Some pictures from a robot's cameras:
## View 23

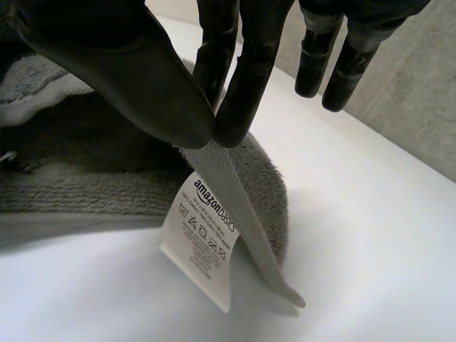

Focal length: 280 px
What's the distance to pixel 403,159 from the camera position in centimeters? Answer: 51 cm.
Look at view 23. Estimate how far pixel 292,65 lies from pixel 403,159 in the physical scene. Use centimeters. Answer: 37 cm.
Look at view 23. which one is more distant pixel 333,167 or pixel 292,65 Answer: Pixel 292,65.
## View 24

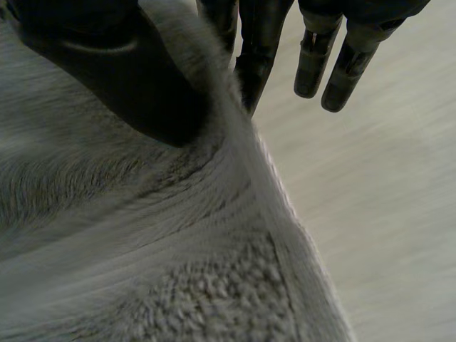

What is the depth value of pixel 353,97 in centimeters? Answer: 52 cm.
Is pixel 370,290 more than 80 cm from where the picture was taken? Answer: Nope.
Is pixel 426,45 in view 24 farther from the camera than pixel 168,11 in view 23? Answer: Nope.
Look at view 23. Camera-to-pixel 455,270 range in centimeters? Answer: 30 cm.
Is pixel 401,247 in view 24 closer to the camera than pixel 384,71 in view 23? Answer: Yep.
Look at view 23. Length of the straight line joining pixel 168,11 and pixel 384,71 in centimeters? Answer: 58 cm.
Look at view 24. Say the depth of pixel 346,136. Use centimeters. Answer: 51 cm.
